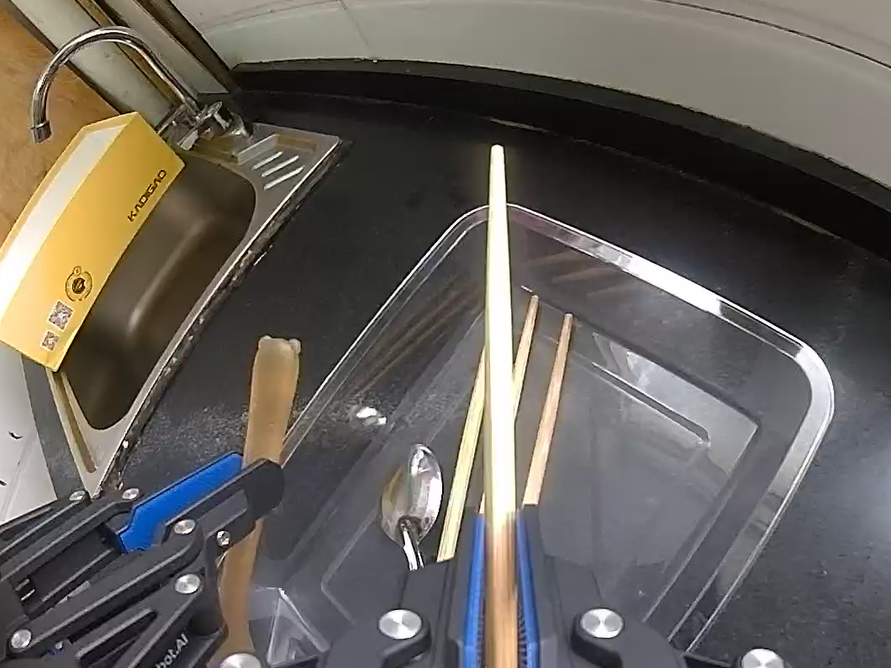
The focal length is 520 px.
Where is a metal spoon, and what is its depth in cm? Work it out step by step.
Position in the image: (413, 499)
Edge pixels: (396, 543), (429, 448)
Span in the image = √((429 − 396)² + (543 − 448)²) = 101 px
True span ≈ 5.1 cm
Distance from the camera = focal length × true span ÷ span in the image = 520 × 5.1 ÷ 101 = 26.3 cm
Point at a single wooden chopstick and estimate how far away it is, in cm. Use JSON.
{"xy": [499, 436], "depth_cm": 13.6}
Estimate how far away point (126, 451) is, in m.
0.353
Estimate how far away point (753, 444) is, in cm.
22.3
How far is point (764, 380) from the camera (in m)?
0.211
